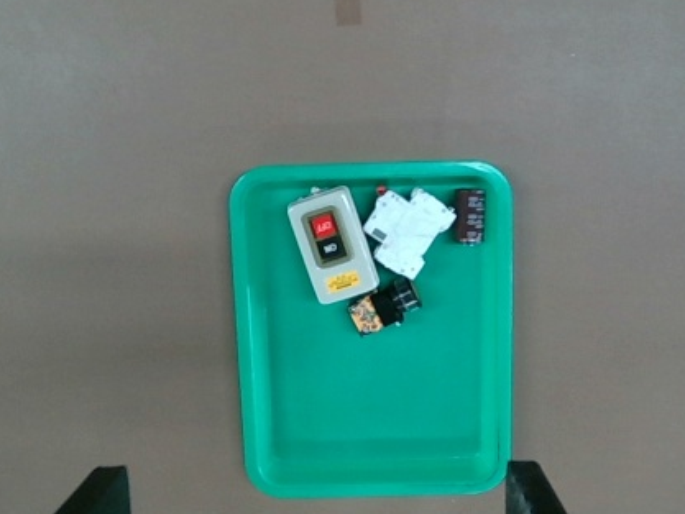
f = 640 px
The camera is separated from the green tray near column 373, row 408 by 65.7 centimetres.
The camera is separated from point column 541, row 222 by 61.5 centimetres.
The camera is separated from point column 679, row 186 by 60.4 centimetres.
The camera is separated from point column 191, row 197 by 62.4 centimetres.
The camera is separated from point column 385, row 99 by 59.8 centimetres.
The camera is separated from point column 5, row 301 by 65.2 centimetres.
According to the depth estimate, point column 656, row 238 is 61.4 centimetres from the camera.
